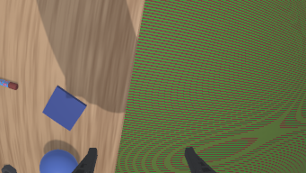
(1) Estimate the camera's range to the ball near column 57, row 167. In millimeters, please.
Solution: 204 millimeters.
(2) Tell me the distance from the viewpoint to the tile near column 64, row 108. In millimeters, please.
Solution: 225 millimeters.
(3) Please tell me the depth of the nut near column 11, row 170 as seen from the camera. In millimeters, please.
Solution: 242 millimeters.
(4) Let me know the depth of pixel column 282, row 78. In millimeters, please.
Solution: 1288 millimeters.
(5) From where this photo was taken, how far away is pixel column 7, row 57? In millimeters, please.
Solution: 199 millimeters.
